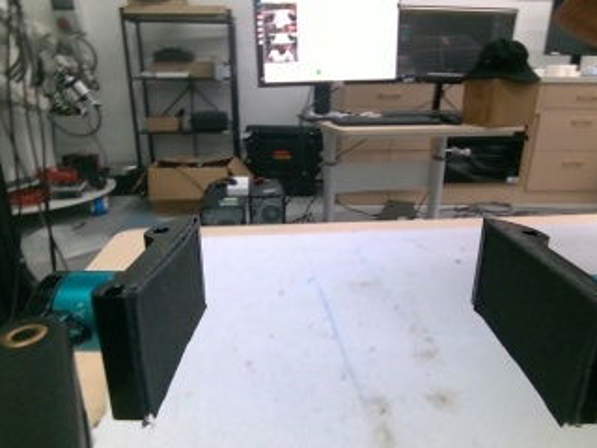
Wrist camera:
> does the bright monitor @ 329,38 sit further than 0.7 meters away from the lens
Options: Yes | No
Yes
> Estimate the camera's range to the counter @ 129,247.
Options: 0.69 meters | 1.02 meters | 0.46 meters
0.46 meters
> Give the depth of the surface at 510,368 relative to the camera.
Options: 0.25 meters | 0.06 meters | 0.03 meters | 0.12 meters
0.25 meters
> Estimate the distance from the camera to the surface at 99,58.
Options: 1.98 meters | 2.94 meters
2.94 meters
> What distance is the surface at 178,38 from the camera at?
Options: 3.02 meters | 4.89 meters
3.02 meters
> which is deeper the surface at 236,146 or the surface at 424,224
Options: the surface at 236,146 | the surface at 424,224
the surface at 236,146
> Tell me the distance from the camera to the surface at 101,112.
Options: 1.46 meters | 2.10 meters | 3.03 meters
3.03 meters
